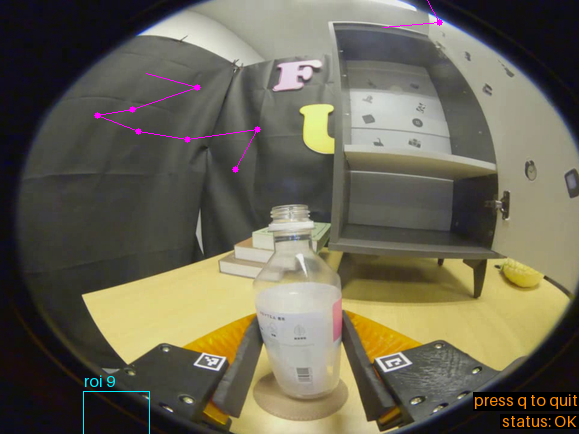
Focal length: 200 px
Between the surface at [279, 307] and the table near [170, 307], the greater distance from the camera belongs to the table near [170, 307].
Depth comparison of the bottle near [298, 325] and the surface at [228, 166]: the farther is the surface at [228, 166].
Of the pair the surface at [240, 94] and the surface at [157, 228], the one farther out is the surface at [240, 94].
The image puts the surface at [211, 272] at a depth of 52.6cm.
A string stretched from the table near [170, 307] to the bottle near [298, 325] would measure 35.9cm.
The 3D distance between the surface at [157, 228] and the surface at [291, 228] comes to 91.7cm.
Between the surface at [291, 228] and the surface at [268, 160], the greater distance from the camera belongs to the surface at [268, 160].
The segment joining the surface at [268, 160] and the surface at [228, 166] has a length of 24.3cm.
